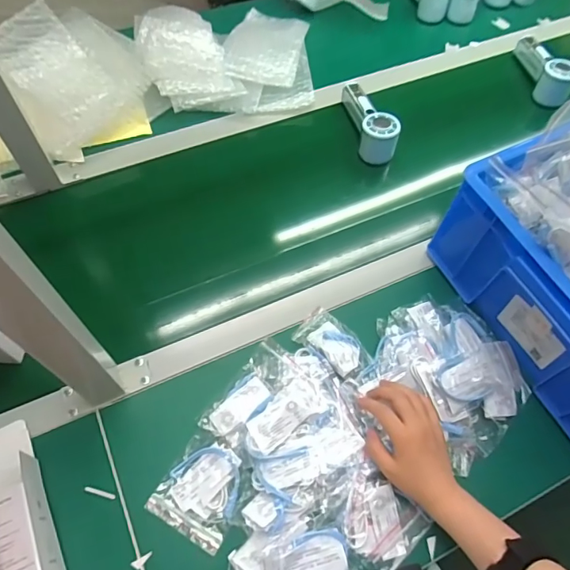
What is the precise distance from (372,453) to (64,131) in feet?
2.00

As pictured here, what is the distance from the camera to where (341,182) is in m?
0.96

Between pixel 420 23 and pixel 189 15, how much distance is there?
455mm

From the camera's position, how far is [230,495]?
19.54 inches

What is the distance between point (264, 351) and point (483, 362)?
259 millimetres

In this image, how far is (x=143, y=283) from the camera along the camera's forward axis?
3.400 ft

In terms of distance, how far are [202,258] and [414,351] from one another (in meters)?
0.62

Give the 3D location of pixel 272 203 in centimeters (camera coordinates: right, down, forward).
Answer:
(-2.8, -18.1, 102.5)

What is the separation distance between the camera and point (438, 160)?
0.76 m

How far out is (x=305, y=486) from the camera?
1.594 ft

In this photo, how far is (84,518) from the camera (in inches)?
19.15

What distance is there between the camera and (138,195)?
0.99m

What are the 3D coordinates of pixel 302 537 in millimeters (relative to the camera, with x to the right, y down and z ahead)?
(17, 253, 466)

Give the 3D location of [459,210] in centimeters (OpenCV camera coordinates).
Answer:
(21.1, -9.0, 55.9)

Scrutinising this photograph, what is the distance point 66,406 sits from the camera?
0.54 meters

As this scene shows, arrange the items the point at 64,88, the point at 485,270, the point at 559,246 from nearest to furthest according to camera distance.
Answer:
the point at 559,246
the point at 485,270
the point at 64,88

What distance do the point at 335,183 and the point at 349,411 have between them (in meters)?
0.57

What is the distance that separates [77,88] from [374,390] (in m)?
0.61

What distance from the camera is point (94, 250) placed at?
0.98m

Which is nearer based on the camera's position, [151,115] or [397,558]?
[397,558]

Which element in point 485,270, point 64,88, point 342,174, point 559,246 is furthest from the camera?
point 342,174

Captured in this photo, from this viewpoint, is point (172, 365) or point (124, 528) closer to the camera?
point (124, 528)
